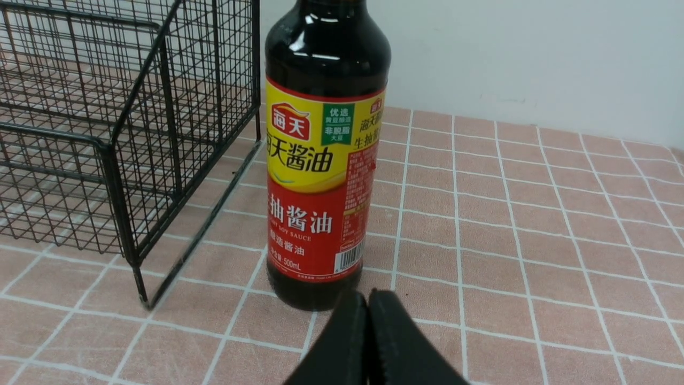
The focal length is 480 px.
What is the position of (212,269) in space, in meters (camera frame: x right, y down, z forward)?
(-0.101, 0.049, 0.351)

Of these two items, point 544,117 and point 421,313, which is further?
point 544,117

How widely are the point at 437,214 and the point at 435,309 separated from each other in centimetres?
11.5

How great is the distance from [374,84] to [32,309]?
257 mm

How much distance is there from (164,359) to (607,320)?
301mm

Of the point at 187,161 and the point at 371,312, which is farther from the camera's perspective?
the point at 187,161

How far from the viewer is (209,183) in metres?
0.437

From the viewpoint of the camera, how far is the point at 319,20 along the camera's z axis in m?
0.216

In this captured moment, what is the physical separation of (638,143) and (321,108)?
524mm

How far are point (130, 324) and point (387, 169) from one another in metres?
0.276

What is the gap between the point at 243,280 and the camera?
345 millimetres

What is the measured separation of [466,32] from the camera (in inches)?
21.49

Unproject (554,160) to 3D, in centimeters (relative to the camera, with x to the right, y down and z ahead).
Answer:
(22.4, -4.5, 54.0)

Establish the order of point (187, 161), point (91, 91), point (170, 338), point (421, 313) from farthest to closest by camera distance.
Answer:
point (91, 91)
point (187, 161)
point (421, 313)
point (170, 338)

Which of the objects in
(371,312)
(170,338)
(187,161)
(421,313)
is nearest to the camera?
(371,312)

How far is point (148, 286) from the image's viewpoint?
33.1 cm

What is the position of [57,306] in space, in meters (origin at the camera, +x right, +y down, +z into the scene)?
(-0.188, 0.067, 0.311)

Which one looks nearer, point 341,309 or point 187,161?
point 341,309

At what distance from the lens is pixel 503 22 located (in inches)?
21.03

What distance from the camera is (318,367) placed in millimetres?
81

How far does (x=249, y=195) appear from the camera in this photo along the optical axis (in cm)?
42.9

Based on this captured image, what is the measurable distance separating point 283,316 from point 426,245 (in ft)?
0.449

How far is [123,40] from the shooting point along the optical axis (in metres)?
0.592
